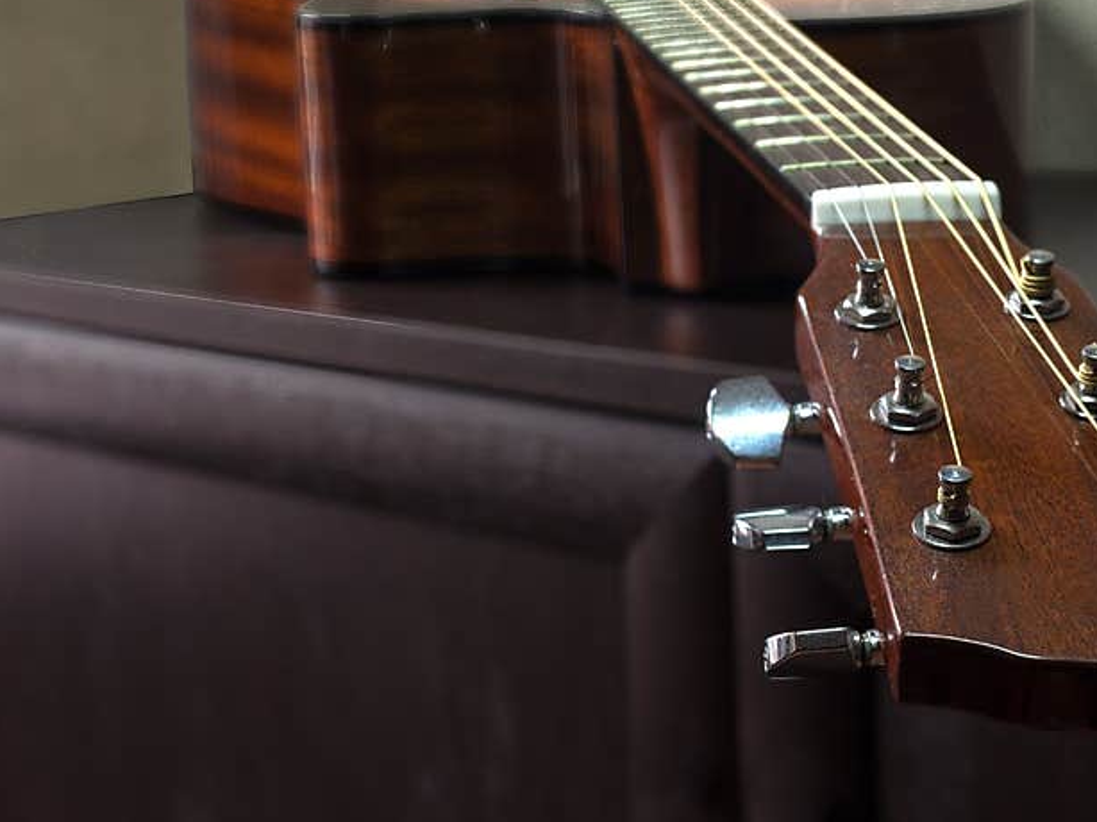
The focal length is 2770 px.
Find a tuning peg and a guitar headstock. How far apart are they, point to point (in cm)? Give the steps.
Tuning peg: at (788, 528), depth ≈ 61.6 cm
Guitar headstock: at (1015, 506), depth ≈ 60.4 cm
Gap in the image plane ≈ 5.0 cm
Depth gap = 61.6 - 60.4 = 1.2 cm
Distance = sqrt(gap in the image plane^2 + depth gap^2) = sqrt(5.0^2 + 1.2^2) = 5.1 cm
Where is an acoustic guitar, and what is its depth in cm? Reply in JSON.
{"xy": [756, 188], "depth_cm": 88.7}
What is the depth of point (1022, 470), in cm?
61.4
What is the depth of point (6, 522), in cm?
98.4
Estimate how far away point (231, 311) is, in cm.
90.9
